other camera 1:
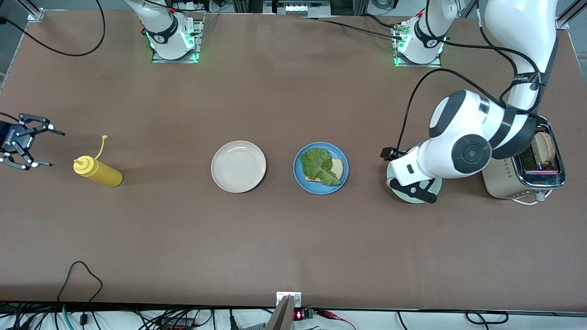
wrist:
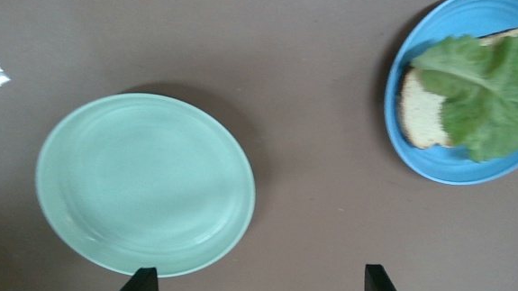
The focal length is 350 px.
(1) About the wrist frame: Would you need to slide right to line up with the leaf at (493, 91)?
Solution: yes
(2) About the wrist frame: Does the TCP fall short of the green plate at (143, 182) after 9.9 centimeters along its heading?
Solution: yes
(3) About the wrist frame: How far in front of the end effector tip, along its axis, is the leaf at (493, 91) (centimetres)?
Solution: ~16.4 centimeters
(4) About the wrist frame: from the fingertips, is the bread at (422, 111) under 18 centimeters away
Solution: no
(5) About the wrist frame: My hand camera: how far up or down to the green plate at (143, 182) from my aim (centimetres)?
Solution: up: 0.5 centimeters
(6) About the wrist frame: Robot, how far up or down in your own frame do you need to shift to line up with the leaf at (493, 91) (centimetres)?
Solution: up: 9.5 centimeters
